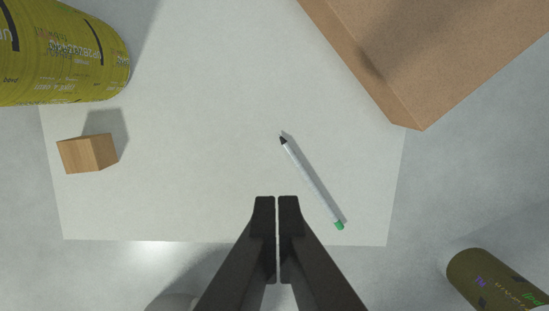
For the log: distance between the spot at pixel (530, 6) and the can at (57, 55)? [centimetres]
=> Close to 28.4 centimetres.
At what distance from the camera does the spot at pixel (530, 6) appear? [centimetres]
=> Somewhere near 15.8 centimetres.
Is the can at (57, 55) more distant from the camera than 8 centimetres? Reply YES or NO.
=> YES
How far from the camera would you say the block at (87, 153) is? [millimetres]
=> About 195 millimetres from the camera.
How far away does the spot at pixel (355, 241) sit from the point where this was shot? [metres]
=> Looks like 0.252 metres.
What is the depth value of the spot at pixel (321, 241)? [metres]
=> The depth is 0.251 metres.
